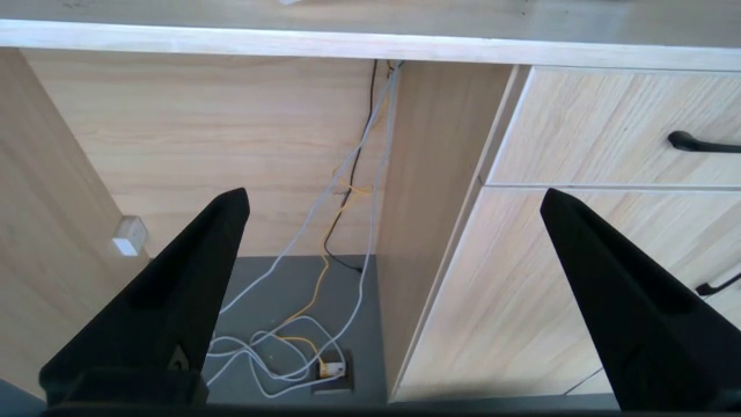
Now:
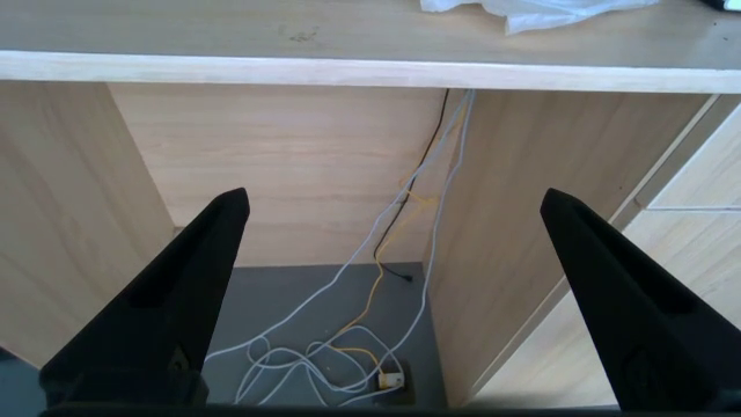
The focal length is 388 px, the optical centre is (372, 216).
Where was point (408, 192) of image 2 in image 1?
[350, 183]
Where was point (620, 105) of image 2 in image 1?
[472, 83]
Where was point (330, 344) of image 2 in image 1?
[275, 333]
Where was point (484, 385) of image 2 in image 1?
[404, 373]
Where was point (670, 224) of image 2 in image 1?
[515, 201]
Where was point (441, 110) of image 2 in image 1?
[372, 99]
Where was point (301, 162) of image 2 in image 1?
[239, 151]
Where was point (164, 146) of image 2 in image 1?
[100, 133]
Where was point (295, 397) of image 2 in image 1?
[236, 385]
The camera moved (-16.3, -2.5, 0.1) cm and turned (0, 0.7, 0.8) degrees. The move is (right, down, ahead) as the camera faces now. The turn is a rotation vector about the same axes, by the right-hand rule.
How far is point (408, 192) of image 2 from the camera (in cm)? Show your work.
In image 1: (350, 183)
Lens distortion: small
With the camera's turn undone = (350, 183) rotated by (0, -0.7, -0.8) degrees = (345, 183)
Parallax in x = 345 - 408 = -63 px
Pixels from centre = 345 - 372 = -27 px
Depth = (focal length × move right - pixels from centre × move ahead) / parallax = (388 × (-16.3) - (-27) × 0.1) / (-63) = (-6324.4 - (-2.7)) / (-63) = -6321.7 / (-63) = 100.3 cm
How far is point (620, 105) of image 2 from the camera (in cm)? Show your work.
In image 1: (472, 83)
Lens distortion: small
With the camera's turn undone = (472, 83) rotated by (0, -0.7, -0.8) degrees = (465, 82)
Parallax in x = 465 - 620 = -155 px
Pixels from centre = 465 - 372 = 93 px
Depth = (focal length × move right - pixels from centre × move ahead) / parallax = (388 × (-16.3) - 93 × 0.1) / (-155) = (-6324.4 - 9.3) / (-155) = -6333.7 / (-155) = 40.9 cm
